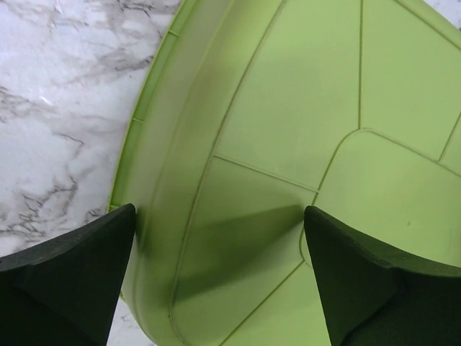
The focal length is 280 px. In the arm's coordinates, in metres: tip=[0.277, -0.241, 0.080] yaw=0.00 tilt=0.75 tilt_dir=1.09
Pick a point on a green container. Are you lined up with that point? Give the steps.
Green container: pixel (279, 107)
Where the gripper would land if lowered straight down: (220, 212)
Gap right in the picture ≈ 0.024 m
Gap up in the picture ≈ 0.053 m
Picture right, in the arm's axes = (cos(yaw), sin(yaw)) = (cos(0.00), sin(0.00)) = (1.000, 0.000)
Picture up, in the arm's axes = (-sin(yaw), cos(yaw)) = (0.000, 1.000)
Move = gap right × picture right + gap up × picture up = 0.024 × (1.000, 0.000) + 0.053 × (0.000, 1.000) = (0.024, 0.053) m
Goal = tip + move = (0.277, -0.241) + (0.024, 0.053) = (0.301, -0.188) m
Distance to move = √(0.024² + 0.053²) = 0.058 m
Lined up (within 0.02 m)? 0.058 ≥ 0.02, so no
